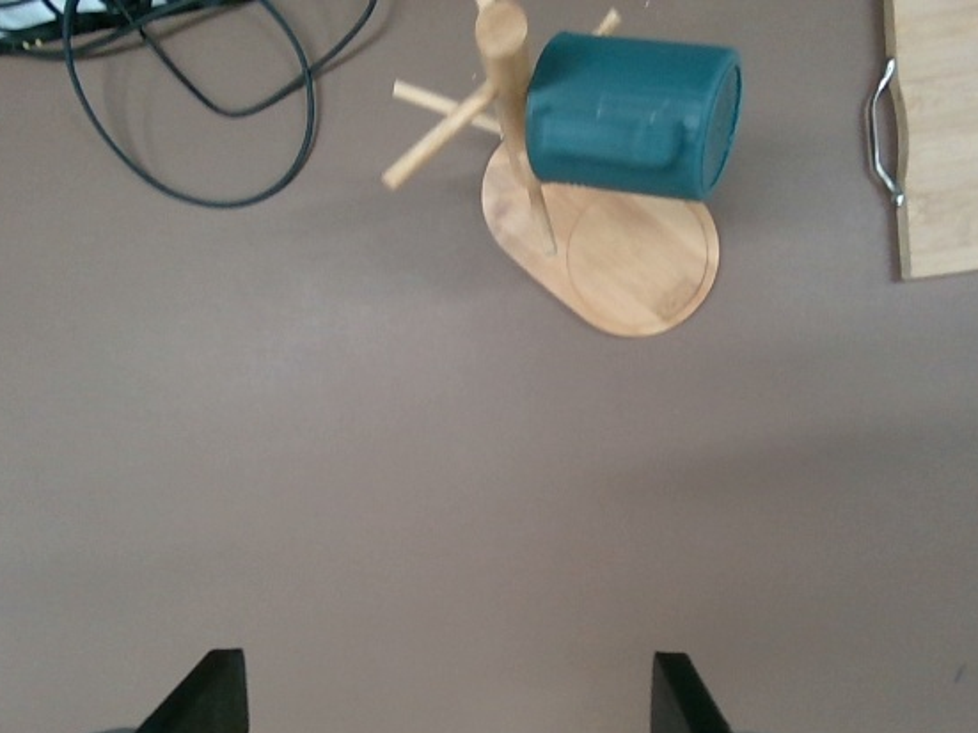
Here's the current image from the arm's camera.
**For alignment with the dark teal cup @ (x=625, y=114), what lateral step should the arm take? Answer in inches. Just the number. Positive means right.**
3.1

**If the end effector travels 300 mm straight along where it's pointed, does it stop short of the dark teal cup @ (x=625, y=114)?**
no

